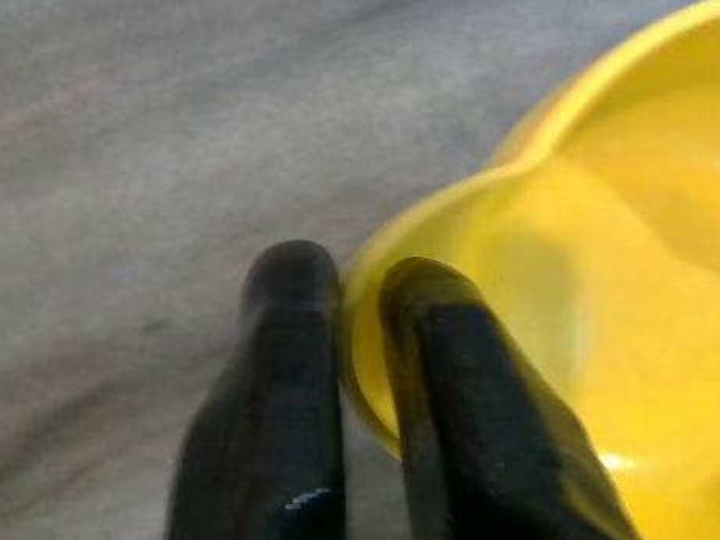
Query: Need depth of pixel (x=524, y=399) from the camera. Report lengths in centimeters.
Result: 6.6
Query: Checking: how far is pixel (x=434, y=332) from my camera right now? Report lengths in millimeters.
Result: 74
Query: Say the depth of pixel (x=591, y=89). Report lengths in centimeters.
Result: 9.5
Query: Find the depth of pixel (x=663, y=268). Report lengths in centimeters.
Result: 15.0
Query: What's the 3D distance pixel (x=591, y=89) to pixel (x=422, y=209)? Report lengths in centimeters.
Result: 3.0
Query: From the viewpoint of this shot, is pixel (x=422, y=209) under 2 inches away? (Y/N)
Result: N
